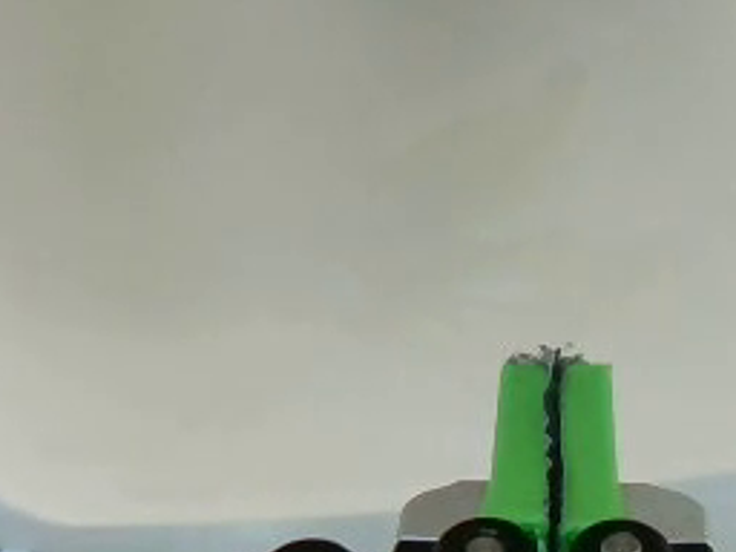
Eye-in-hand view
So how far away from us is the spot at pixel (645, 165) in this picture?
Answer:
I'd estimate 34.9 cm.
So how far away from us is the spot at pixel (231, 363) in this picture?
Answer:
I'd estimate 40.4 cm.
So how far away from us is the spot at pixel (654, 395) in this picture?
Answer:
I'd estimate 40.6 cm.
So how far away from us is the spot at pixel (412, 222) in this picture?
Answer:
I'd estimate 36.6 cm.
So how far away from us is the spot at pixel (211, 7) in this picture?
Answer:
I'd estimate 32.4 cm.
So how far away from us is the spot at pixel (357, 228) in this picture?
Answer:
I'd estimate 36.8 cm.
